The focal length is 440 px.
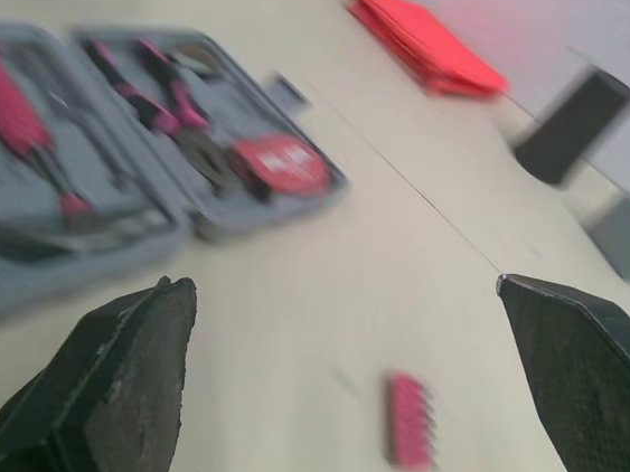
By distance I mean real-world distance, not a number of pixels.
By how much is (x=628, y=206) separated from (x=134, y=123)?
1.613ft

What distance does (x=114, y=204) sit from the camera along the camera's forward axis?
227 mm

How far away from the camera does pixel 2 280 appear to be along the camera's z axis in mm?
181

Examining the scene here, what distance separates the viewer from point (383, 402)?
230 mm

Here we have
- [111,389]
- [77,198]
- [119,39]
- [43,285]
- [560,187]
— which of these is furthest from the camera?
[560,187]

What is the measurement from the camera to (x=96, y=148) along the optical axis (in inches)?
9.68

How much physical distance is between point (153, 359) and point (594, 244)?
533mm

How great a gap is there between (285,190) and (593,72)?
0.429m

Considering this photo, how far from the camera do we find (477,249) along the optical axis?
1.214 ft

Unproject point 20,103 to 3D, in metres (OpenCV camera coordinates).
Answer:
(-0.159, -0.071, 0.237)

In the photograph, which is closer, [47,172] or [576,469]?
[576,469]

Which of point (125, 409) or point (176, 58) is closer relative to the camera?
point (125, 409)

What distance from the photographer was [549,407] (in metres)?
0.079

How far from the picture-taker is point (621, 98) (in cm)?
47.4

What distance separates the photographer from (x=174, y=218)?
0.228 metres

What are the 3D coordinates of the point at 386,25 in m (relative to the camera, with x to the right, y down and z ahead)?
(0.100, -0.297, 0.620)

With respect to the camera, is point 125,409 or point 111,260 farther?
point 111,260

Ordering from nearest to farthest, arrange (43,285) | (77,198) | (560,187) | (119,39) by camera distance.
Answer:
(43,285) < (77,198) < (119,39) < (560,187)

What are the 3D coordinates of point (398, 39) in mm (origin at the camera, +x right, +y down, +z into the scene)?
(115, -271, 606)

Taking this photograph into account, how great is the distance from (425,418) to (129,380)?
195mm

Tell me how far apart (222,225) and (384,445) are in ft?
0.463

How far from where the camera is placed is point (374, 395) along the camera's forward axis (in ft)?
0.756

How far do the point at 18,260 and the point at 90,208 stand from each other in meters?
0.040
